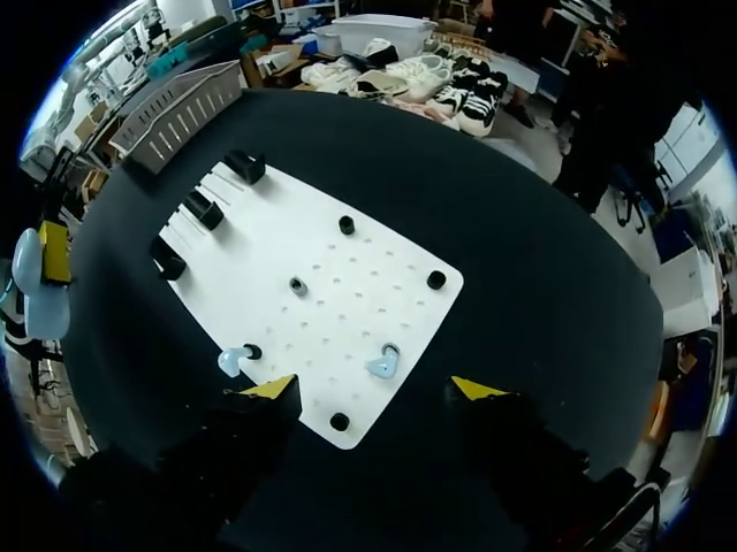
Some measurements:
Prompt: For point x=302, y=429 and point x=525, y=211, which is farther from the camera? Reply in plain English.
Response: Point x=525, y=211 is the farther one.

Prompt: Quick check: how far is point x=454, y=275 from point x=302, y=429 (millimeters)? Reply in plain English.
Response: Around 165 millimetres, point to point.

Prompt: Depth reading at point x=355, y=132 (millimeters)? Reply in plain English.
Response: I'd say 239 millimetres.

Prompt: Given point x=493, y=320 and point x=229, y=351, return the one farther from the camera. Reply in plain English.
Response: Point x=493, y=320, by depth.

Prompt: Say how far point x=355, y=132 is from point x=525, y=211. I need it in millimeters. Reply in plain English.
Response: Just about 208 millimetres.

